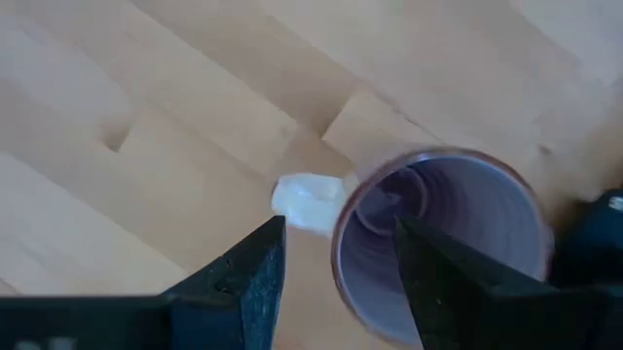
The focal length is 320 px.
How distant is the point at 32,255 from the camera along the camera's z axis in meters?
0.247

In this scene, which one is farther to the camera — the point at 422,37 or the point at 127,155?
the point at 127,155

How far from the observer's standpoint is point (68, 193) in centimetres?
23.7

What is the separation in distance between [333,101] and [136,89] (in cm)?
13.8

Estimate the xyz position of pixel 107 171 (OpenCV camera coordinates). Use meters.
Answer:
(-0.151, -0.002, 0.232)

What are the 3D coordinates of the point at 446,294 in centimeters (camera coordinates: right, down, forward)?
(3.2, 2.8, 7.4)

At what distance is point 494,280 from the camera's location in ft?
0.201

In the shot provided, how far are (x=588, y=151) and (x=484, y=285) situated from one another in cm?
22.6

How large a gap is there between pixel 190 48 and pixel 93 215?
14.6 centimetres

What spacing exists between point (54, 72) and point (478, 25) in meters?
0.292

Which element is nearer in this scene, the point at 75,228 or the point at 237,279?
the point at 237,279

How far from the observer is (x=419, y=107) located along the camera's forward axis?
0.217 metres

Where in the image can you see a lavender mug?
(477, 209)

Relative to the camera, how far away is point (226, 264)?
0.226 ft

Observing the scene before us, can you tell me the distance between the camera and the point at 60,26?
215 mm

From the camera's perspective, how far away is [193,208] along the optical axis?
23.5 cm

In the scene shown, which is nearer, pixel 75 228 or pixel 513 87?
pixel 513 87

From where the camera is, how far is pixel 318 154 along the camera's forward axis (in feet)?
0.737
